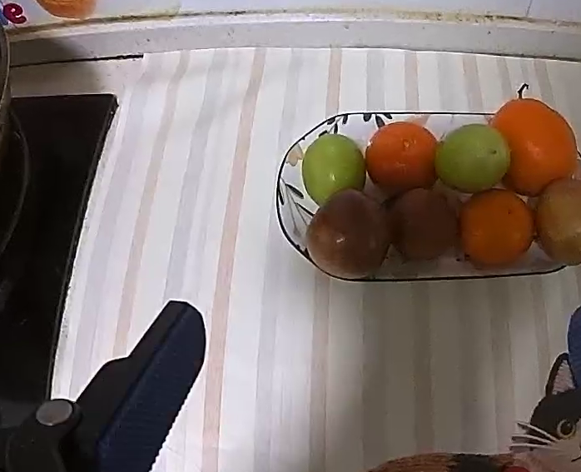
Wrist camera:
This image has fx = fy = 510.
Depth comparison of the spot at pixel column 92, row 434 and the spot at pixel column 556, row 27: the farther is the spot at pixel column 556, row 27.
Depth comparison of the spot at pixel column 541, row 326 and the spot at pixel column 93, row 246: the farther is the spot at pixel column 93, row 246.
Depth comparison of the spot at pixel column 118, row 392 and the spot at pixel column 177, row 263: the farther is the spot at pixel column 177, row 263.
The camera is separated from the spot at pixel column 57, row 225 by 18.2 inches.
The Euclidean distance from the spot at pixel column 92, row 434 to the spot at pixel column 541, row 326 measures 15.3 inches.
